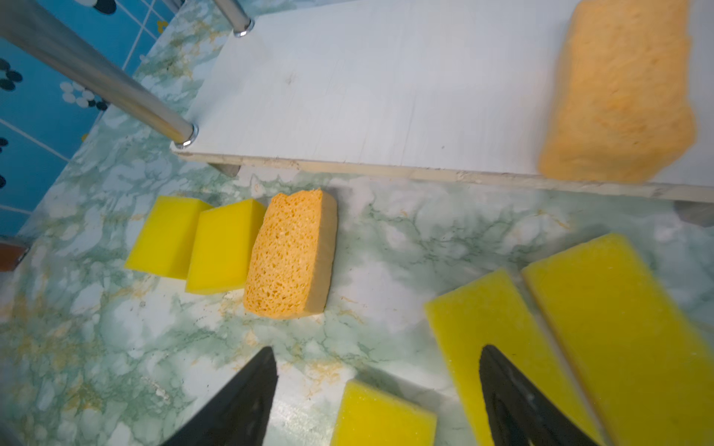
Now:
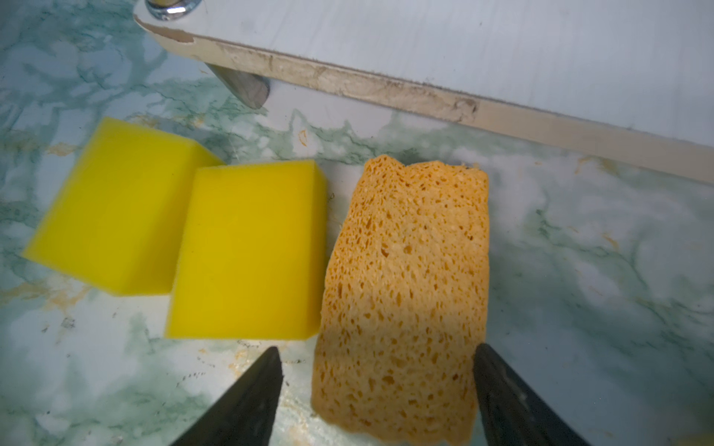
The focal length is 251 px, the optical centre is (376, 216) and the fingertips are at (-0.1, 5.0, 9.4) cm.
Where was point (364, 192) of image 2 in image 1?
[270, 211]
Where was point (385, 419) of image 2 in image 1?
[272, 307]
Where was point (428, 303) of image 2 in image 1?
[293, 255]
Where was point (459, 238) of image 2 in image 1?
[308, 223]
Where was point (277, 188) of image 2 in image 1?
[235, 215]
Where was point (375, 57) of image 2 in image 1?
[260, 150]
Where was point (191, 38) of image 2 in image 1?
[192, 154]
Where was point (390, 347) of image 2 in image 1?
[276, 277]
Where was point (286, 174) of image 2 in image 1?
[239, 208]
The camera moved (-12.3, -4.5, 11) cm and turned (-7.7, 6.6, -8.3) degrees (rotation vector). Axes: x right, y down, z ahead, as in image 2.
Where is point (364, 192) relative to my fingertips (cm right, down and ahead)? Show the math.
Same point in image 1: (270, 211)
Lens distortion: small
Corrected for the turn = (270, 211) rotated by (7.7, -6.6, 8.3) degrees = (237, 157)
Shift in x = 237 - 364 = -127 px
Pixels from centre = 237 - 376 = -139 px
Depth = (focal length * move right - pixels from centre * move ahead) / shift = (251 * (-12.3) - (-139) * 11) / (-127) = (-3087.3 - (-1529)) / (-127) = -1558.3 / (-127) = 12.3 cm
Right of the camera = (x - centre x) * depth / focal length = (364 - 376) * 12.3 / 251 = -0.6 cm
Down from the camera = (y - centre y) * depth / focal length = (192 - 216) * 12.3 / 251 = -1.2 cm
From the fingertips = (right, down, depth) - fingertips = (-0.6, -1.2, 12.3) - (-0.1, 5.0, 9.4) = (-0.5, -6.2, 2.9) cm
Would the fingertips close on that exact spot? no
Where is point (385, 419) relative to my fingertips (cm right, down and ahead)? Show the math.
Same point in image 1: (272, 307)
Lens distortion: small
Corrected for the turn = (272, 307) rotated by (7.7, -6.6, 8.3) degrees = (231, 256)
Shift in y = 256 - 419 = -163 px
Pixels from centre = 256 - 216 = 40 px
Depth = (focal length * move down - pixels from centre * move ahead) / shift = (251 * (-4.5) - 40 * 11) / (-163) = (-1129.5 - 440) / (-163) = -1569.5 / (-163) = 9.6 cm
Right of the camera: about 0.3 cm
Down from the camera: about 7.4 cm
From the fingertips = (right, down, depth) - fingertips = (0.3, 7.4, 9.6) - (-0.1, 5.0, 9.4) = (0.4, 2.4, 0.2) cm
Would the fingertips close on that exact spot? no
